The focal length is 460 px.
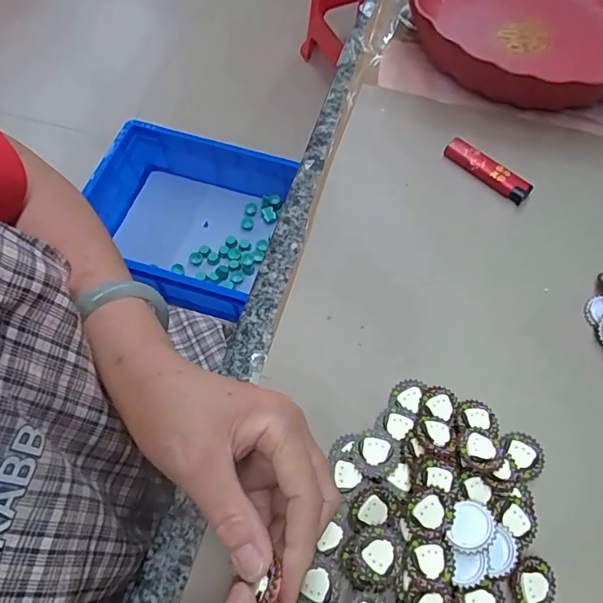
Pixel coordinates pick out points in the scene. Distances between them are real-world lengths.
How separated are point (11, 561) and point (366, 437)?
18.1 centimetres

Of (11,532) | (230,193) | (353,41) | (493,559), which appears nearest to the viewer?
(11,532)

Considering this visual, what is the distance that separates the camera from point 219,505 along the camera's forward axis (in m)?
0.19

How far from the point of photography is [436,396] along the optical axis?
0.28 metres

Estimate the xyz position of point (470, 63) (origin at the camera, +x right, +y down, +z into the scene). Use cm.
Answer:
(14.2, -19.5, 40.2)

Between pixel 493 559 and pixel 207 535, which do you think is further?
pixel 207 535

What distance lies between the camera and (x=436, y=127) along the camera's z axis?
0.41 metres

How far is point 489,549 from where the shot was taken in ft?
0.76

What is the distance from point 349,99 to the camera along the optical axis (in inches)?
17.30

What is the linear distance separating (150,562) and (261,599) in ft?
0.35

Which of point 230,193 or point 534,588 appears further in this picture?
point 230,193

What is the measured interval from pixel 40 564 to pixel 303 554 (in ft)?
0.36

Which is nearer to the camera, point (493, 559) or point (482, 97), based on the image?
point (493, 559)

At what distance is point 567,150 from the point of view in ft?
1.33

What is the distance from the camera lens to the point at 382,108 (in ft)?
1.40

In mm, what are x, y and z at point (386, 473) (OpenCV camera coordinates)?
(50, 102, 260)

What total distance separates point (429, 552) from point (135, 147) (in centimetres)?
136.4

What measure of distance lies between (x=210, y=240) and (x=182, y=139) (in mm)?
266

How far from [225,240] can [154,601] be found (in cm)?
108.2

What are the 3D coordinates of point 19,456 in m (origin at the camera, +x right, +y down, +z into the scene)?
(-0.114, 0.064, 0.186)

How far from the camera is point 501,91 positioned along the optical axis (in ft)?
1.36

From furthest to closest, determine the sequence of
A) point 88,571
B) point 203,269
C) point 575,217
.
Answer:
point 203,269, point 575,217, point 88,571

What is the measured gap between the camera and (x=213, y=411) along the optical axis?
0.21 m
